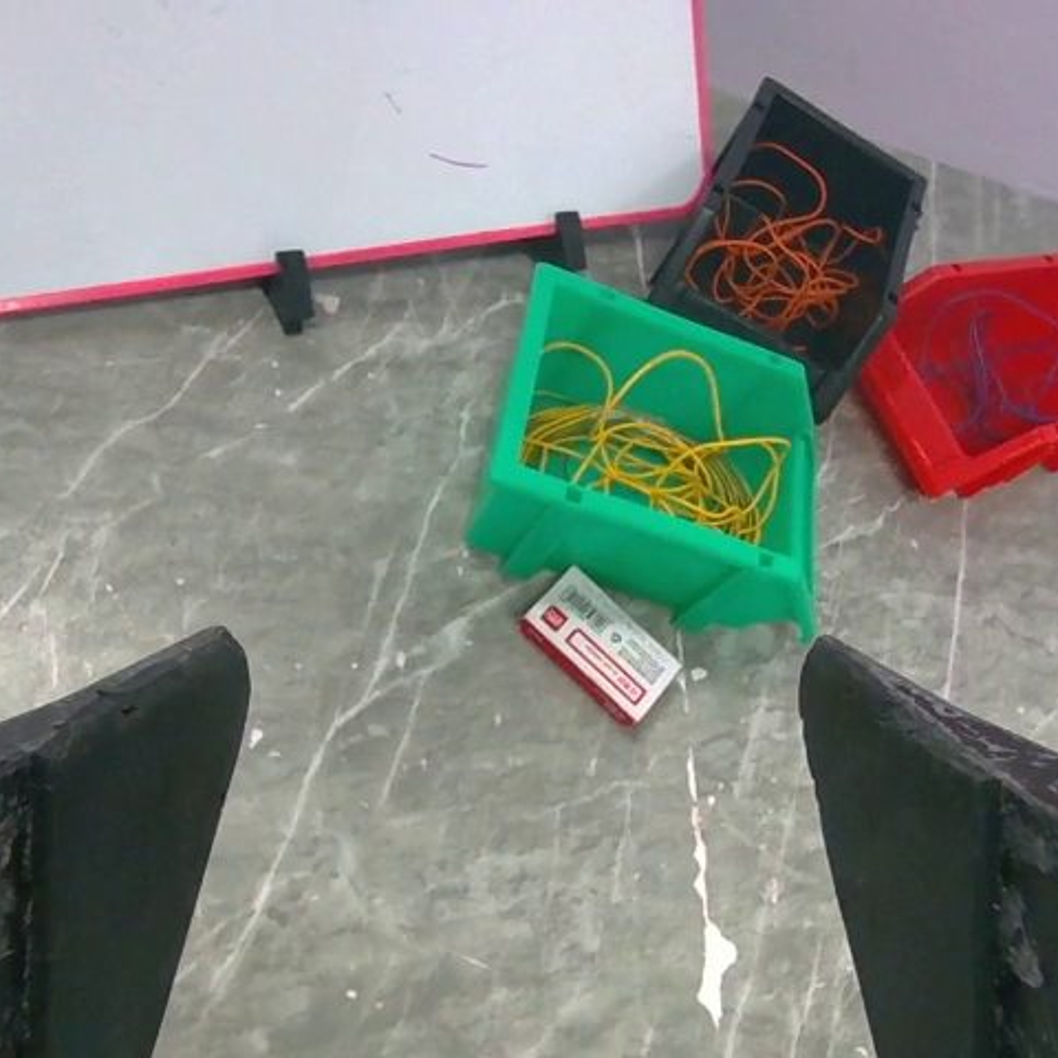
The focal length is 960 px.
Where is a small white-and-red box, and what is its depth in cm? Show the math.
Pixel: (578, 627)
Edges: (545, 595), (656, 699)
Size in pixels = sqrt((656 - 545)**2 + (699 - 595)**2) = 152 px
Actual size ~ 6.8 cm
Distance = focal length * actual size / size in pixels = 960 * 6.8 / 152 = 42.9 cm
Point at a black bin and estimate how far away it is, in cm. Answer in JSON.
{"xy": [799, 170], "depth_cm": 59.6}
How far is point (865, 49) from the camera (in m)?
0.671
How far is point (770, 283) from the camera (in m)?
0.572
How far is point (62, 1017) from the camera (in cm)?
9.5
